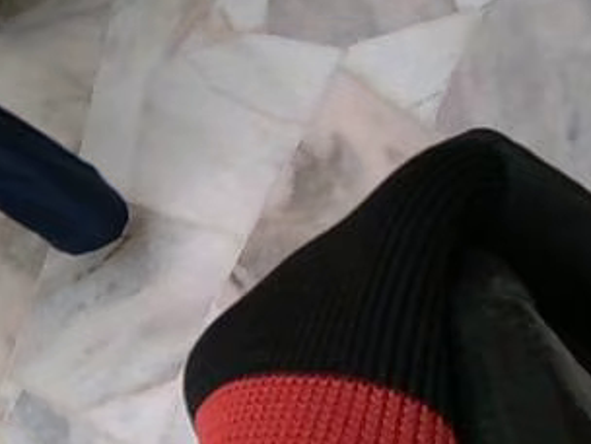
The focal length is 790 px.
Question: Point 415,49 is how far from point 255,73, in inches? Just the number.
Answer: 9.5

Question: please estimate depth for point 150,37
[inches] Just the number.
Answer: 51.2

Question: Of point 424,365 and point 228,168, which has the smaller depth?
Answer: point 424,365

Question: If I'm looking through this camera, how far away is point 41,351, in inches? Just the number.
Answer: 44.6

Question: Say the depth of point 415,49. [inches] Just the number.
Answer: 41.9

